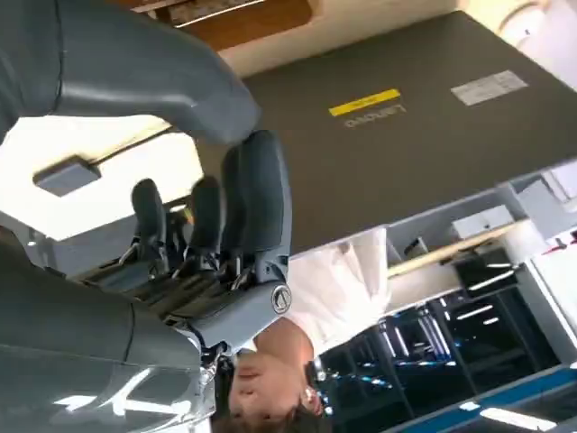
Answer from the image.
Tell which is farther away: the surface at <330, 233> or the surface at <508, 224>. the surface at <508, 224>
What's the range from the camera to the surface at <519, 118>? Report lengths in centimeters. 37.6 centimeters
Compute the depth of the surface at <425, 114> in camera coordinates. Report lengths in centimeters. 39.1 centimeters
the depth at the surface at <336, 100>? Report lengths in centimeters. 41.6 centimeters
